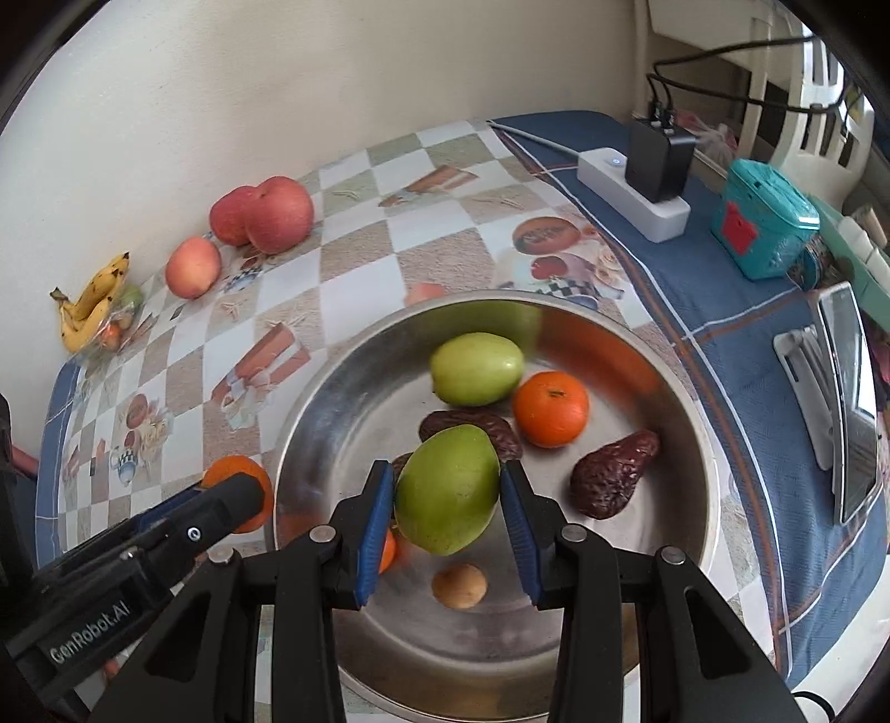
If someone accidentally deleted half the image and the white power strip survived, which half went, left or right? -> left
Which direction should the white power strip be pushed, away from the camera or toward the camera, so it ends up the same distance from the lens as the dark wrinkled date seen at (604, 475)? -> toward the camera
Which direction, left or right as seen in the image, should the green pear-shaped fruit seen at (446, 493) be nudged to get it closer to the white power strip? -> right
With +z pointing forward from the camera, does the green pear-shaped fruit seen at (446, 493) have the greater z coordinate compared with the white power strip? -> no
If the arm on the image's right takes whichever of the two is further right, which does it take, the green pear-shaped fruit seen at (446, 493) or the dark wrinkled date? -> the dark wrinkled date
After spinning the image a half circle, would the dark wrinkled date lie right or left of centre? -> left
